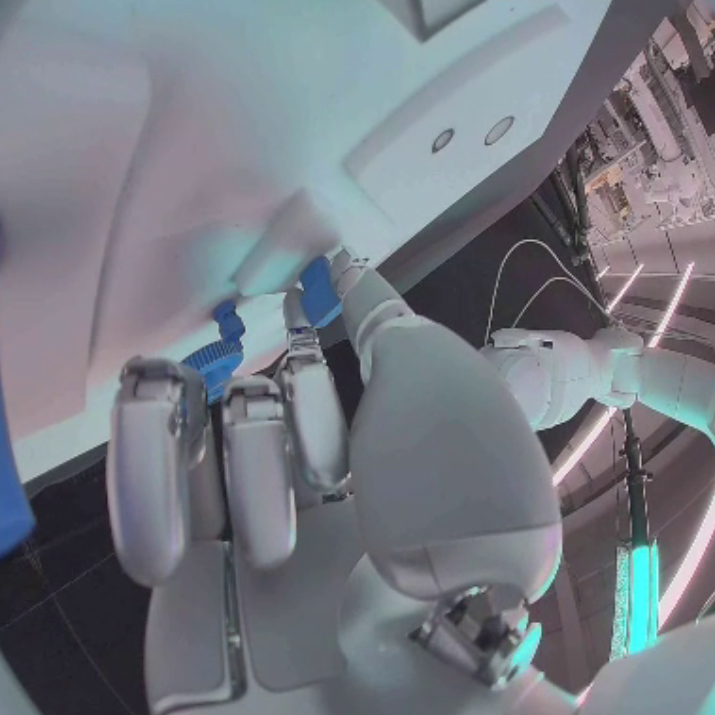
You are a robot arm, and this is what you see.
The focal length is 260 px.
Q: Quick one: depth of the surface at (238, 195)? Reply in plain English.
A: Somewhere near 7.0 centimetres.
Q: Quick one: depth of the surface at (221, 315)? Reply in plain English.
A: Somewhere near 12.3 centimetres.
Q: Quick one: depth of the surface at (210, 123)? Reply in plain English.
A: Somewhere near 4.4 centimetres.
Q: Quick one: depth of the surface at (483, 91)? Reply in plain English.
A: Somewhere near 7.6 centimetres.
